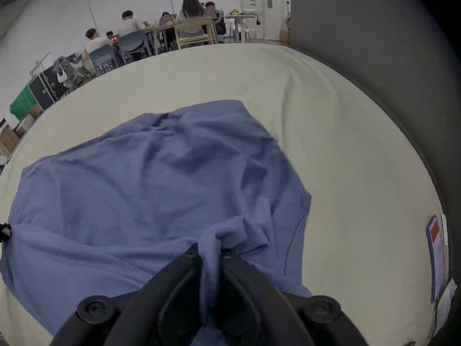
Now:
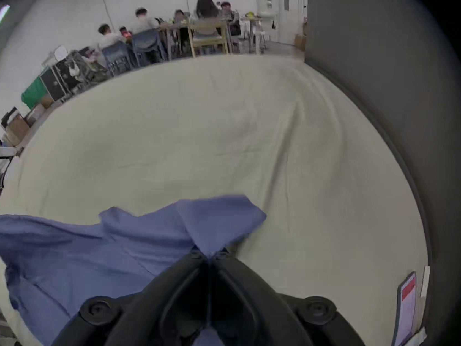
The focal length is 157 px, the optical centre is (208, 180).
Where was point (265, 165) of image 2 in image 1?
[270, 111]
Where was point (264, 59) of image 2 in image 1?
[252, 45]
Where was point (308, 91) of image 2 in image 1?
[298, 65]
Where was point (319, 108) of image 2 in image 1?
[310, 76]
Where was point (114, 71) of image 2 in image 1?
[101, 75]
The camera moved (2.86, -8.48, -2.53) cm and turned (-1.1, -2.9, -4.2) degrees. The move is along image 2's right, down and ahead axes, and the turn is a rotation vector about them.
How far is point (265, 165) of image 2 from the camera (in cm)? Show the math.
Same point in image 1: (270, 111)
Lens distortion: too large to triangulate
Depth ≈ 24.8 cm
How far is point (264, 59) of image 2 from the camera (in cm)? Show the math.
Same point in image 1: (252, 45)
Lens distortion: too large to triangulate
Depth ≈ 57.5 cm
